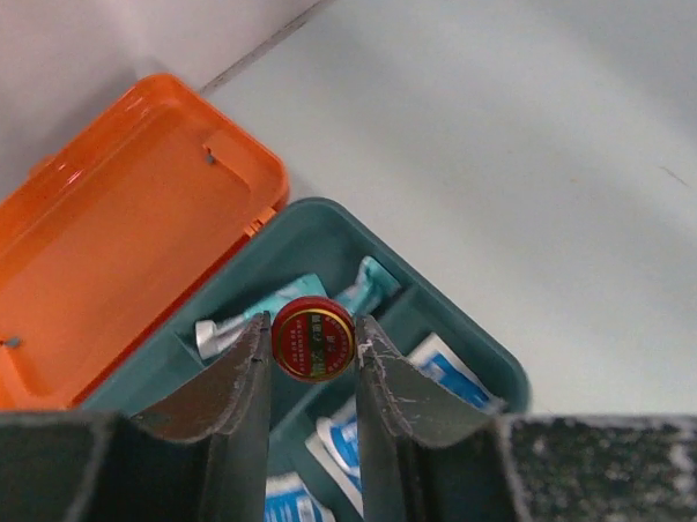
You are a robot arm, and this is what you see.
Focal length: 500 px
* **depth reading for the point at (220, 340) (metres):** 0.262
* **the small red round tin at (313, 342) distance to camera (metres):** 0.138
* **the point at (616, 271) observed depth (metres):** 0.375
